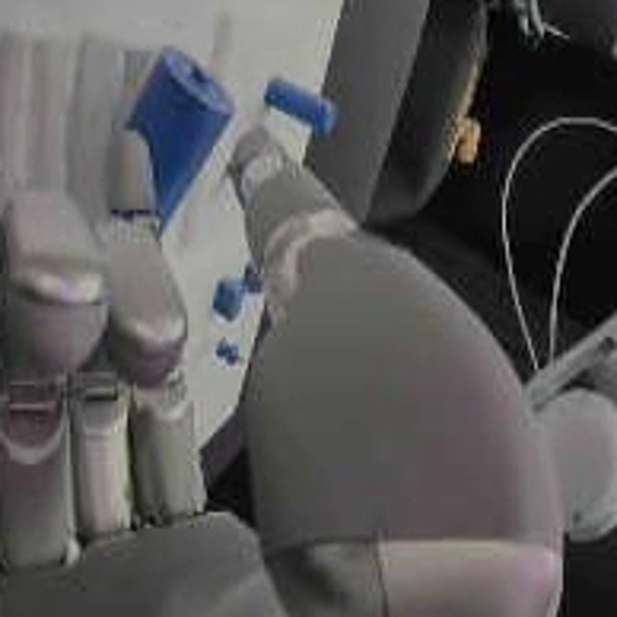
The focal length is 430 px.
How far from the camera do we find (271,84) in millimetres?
240

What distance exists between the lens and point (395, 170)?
1483 mm

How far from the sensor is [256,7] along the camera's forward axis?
204 mm

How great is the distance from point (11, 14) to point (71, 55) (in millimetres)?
27

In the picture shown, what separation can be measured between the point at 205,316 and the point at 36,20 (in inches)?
8.45

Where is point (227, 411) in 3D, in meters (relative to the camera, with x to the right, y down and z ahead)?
(-0.086, 0.092, 0.459)

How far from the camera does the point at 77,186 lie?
0.145m

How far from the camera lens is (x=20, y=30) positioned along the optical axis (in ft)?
0.323

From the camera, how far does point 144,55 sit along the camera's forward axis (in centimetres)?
14.9

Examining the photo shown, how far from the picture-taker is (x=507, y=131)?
2.826 meters

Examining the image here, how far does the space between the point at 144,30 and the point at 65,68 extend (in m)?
0.038

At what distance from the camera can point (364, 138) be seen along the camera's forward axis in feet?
1.736

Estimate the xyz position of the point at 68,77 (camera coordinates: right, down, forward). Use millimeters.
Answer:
(-80, -64, 121)

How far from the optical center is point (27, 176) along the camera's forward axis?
0.122m

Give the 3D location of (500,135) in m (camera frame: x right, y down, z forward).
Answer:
(1.399, -0.940, 2.846)
